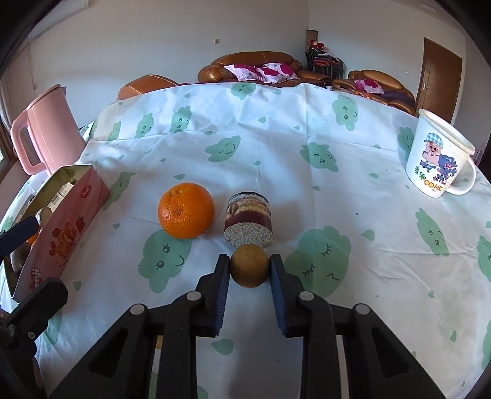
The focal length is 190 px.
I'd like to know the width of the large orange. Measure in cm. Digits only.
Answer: 4.5
